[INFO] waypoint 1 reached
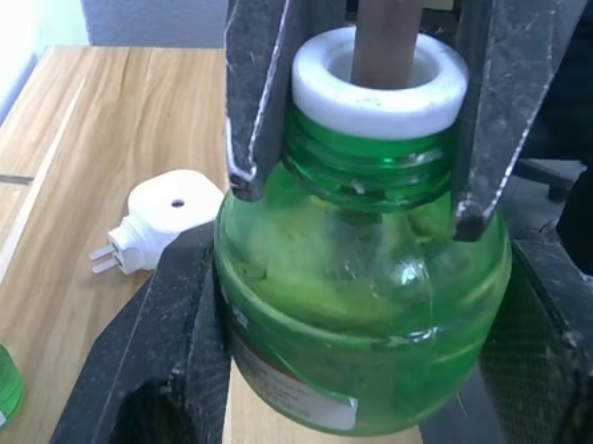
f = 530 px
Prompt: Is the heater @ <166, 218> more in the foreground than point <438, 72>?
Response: no

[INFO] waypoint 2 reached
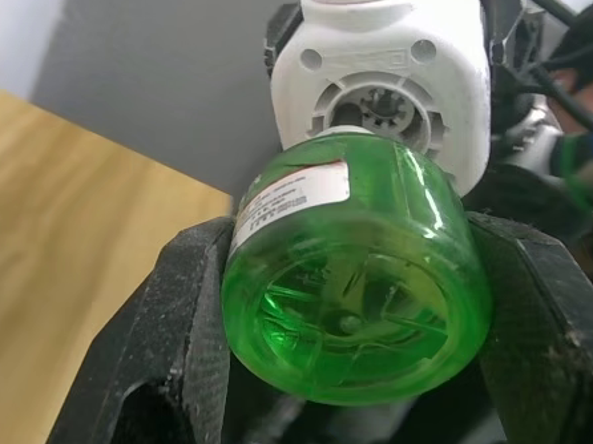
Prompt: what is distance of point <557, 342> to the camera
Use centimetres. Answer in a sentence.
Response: It's 6 centimeters away.

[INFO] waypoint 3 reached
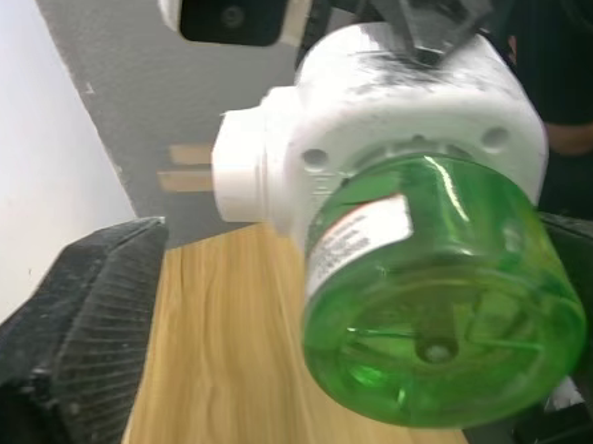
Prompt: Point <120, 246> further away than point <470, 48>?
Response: no

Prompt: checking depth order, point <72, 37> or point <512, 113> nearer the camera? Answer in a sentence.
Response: The closer one is point <512, 113>.

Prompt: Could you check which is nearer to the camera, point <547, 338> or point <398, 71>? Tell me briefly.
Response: Should be point <547, 338>.

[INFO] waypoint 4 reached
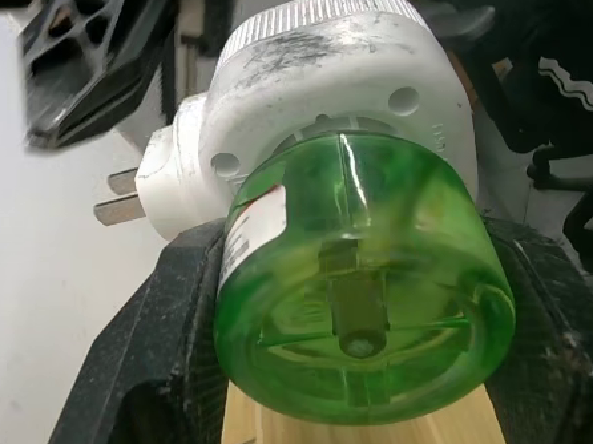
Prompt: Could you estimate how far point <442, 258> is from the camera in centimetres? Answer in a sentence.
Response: It's about 6 centimeters away.

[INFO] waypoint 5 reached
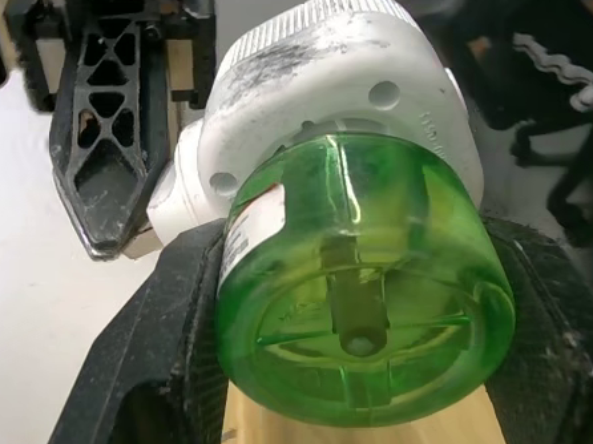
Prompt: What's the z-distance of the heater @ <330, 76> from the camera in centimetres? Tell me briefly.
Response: 8 centimeters.

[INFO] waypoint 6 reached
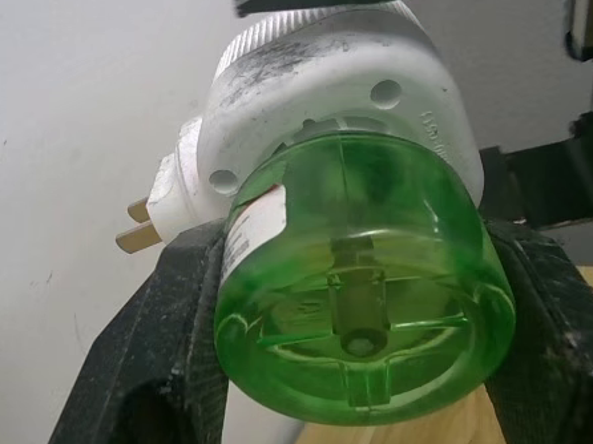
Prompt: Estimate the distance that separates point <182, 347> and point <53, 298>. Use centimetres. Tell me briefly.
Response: Approximately 19 centimeters.

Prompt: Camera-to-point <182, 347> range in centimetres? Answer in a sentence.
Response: Point <182, 347> sits about 6 centimeters away.

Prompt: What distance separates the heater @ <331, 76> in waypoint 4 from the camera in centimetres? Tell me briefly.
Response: 8 centimeters from the camera.

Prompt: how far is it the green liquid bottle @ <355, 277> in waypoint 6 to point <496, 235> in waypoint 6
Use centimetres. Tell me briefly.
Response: Around 3 centimeters, point to point.

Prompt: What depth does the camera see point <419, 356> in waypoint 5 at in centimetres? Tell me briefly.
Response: Around 7 centimeters.

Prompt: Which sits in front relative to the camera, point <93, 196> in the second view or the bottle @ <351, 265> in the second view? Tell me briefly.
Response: Looks like the bottle @ <351, 265> in the second view.

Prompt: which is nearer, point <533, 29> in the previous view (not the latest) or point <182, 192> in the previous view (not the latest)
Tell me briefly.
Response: Point <182, 192> in the previous view (not the latest), I think.

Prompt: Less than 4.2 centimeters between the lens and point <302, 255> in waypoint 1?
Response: no

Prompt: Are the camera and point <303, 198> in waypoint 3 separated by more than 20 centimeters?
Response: no

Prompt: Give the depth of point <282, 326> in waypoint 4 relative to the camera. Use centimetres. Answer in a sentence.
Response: It's about 7 centimeters away.

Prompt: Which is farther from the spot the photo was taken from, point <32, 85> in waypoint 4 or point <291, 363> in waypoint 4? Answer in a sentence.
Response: That's point <32, 85> in waypoint 4.

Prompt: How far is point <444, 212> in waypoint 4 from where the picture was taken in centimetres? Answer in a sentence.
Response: That's 7 centimeters.

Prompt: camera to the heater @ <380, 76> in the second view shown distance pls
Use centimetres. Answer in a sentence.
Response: It's 12 centimeters away.

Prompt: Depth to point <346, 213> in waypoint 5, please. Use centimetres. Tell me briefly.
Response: Estimated at 7 centimeters.

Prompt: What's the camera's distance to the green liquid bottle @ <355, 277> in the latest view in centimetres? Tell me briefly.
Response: Looks like 6 centimeters.

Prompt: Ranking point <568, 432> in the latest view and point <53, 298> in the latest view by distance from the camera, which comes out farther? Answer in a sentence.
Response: I'd go with point <53, 298> in the latest view.

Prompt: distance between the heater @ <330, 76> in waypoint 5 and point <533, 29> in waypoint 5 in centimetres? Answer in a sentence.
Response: I get 93 centimeters.

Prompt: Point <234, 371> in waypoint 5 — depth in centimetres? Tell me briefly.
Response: Somewhere near 8 centimeters.

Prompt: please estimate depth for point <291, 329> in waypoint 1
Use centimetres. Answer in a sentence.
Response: It's about 7 centimeters away.

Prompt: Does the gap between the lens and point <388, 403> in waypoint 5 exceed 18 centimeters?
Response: no

